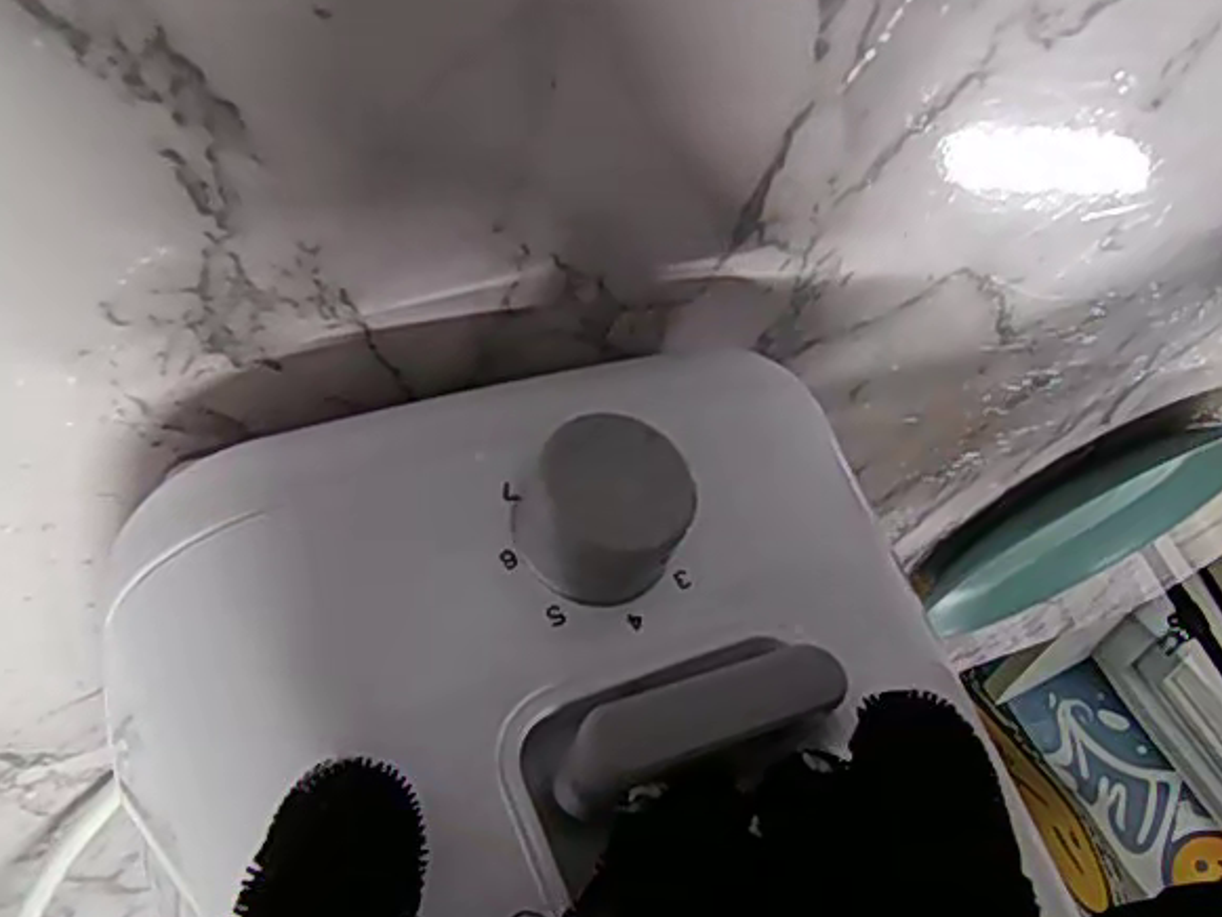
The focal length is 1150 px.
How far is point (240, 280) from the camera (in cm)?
16.5
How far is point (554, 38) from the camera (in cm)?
15.3
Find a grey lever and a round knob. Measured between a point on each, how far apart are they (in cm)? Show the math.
Grey lever: pixel (644, 735), depth ≈ 16.2 cm
Round knob: pixel (608, 497), depth ≈ 16.5 cm
Difference across the image ≈ 3.4 cm
Depth difference = 16.5 − 16.2 = 0.3 cm
Distance = √(difference across the image² + depth difference²) = √(3.4² + 0.3²) = 3.4 cm
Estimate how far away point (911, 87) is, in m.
0.198
